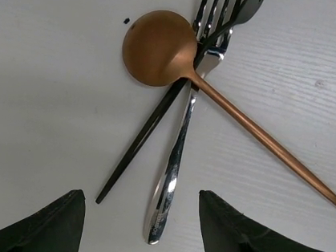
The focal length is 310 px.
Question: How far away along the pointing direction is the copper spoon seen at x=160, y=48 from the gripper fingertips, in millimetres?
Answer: approximately 102 mm

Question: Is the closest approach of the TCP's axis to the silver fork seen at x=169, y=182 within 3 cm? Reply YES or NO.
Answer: NO

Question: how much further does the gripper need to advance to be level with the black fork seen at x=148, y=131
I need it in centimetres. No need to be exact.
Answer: approximately 7 cm

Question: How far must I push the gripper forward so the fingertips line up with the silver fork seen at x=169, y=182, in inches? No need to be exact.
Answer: approximately 2 in

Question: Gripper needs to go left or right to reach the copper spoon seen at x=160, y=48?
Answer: right

